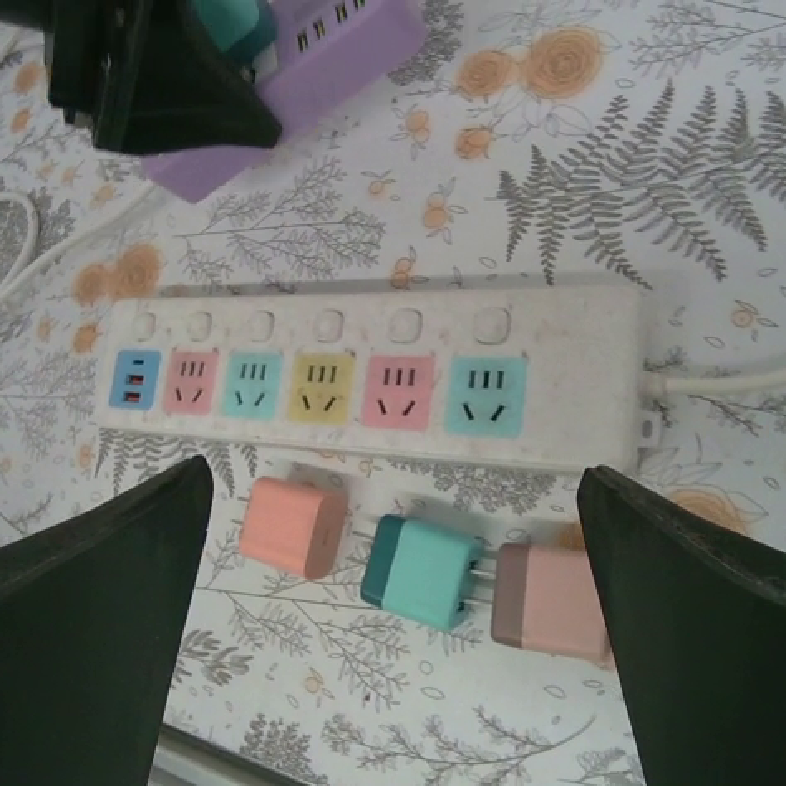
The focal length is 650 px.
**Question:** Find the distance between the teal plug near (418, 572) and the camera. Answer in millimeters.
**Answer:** 282 millimeters.

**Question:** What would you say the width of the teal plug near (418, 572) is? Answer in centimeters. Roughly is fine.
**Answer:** 5 centimeters.

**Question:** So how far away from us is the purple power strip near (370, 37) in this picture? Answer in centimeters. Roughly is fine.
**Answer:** 28 centimeters.

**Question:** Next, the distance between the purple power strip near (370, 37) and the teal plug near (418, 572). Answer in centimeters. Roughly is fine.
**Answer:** 23 centimeters.

